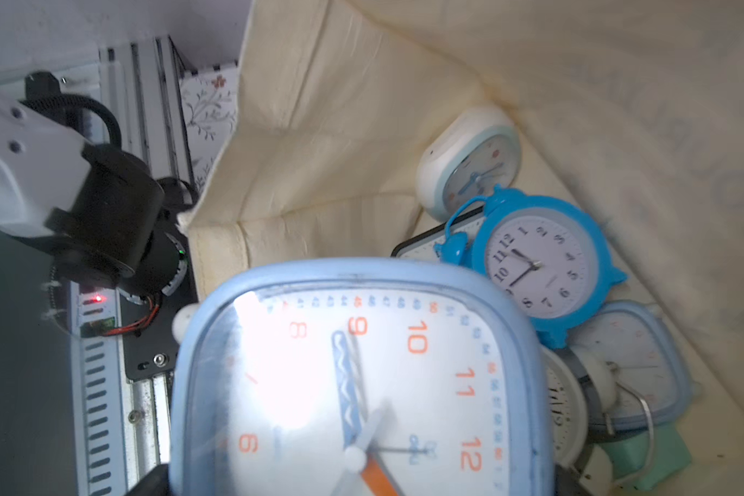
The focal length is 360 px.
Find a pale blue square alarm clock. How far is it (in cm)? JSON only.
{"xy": [364, 464], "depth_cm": 8.4}
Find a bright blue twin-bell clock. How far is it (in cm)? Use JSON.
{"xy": [537, 249], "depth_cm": 29.6}
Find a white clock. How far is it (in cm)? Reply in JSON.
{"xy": [472, 158], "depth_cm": 29.9}
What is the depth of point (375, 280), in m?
0.086
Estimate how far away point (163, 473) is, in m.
0.088
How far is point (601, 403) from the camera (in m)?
0.264
